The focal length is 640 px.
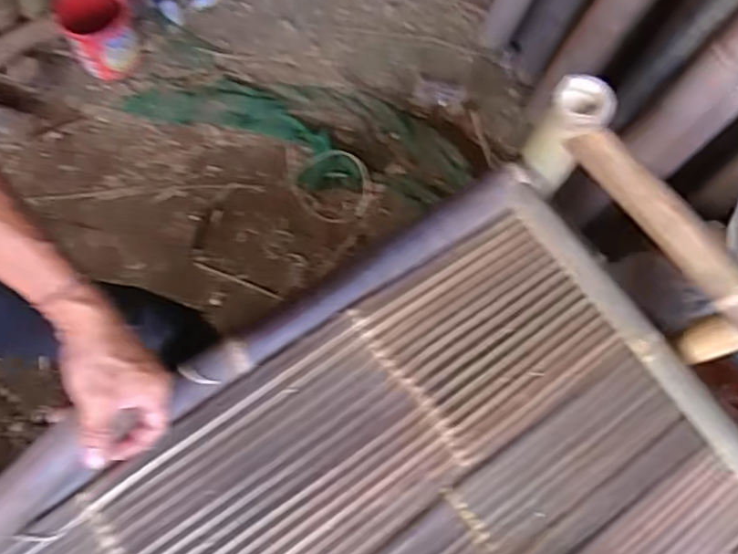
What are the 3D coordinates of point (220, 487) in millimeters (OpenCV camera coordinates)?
(-192, 271, 821)

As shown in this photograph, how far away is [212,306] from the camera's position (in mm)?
1241

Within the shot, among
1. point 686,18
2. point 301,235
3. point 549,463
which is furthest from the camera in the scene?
point 301,235

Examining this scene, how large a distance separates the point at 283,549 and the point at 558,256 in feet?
1.81

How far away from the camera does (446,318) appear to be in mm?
910

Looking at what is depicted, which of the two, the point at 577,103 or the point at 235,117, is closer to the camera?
the point at 577,103

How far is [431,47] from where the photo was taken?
1.43 metres

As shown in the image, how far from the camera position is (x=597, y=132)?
852 mm

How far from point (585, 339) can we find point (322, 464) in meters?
0.40

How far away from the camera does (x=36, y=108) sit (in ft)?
4.40

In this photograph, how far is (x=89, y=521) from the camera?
79.8 centimetres

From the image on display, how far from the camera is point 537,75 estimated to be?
1.35 metres

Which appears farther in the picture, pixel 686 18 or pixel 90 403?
pixel 686 18

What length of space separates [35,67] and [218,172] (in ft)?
1.57

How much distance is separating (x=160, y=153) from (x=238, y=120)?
0.18m

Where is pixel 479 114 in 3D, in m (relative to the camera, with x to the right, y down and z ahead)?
(0.237, -0.352, 1.408)

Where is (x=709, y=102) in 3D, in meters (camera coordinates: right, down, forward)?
(0.507, -0.261, 0.992)

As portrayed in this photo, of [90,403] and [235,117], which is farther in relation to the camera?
[235,117]

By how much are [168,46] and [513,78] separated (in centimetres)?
76.3

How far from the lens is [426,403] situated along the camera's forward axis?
0.87 meters

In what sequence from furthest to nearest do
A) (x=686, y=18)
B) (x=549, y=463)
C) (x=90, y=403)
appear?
(x=686, y=18), (x=549, y=463), (x=90, y=403)

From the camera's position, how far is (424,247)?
93.6 cm

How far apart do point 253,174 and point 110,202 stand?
0.970 ft
